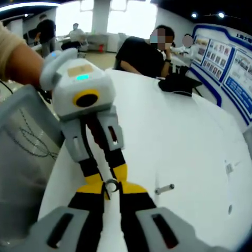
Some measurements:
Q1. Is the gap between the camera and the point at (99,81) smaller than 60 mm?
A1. Nope

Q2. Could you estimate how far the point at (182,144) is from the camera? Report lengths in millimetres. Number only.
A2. 314

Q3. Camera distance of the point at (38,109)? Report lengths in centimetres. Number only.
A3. 17.4

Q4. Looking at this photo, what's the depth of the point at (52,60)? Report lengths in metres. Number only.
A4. 0.084

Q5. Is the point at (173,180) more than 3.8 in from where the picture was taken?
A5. Yep

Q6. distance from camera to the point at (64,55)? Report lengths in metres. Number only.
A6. 0.091

